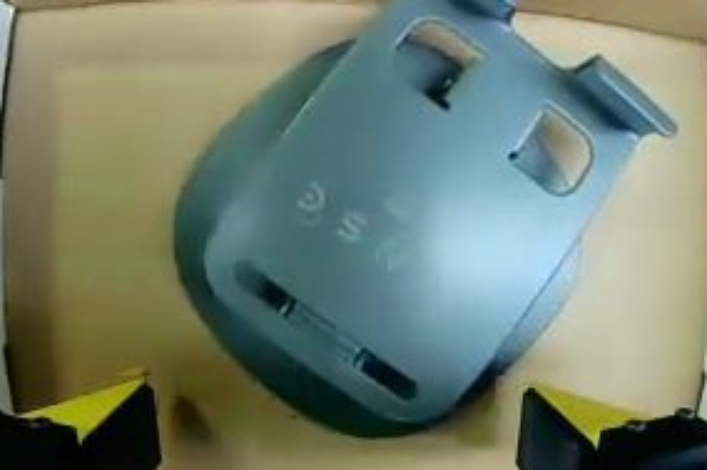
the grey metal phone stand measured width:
3 in.
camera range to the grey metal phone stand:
4 in.
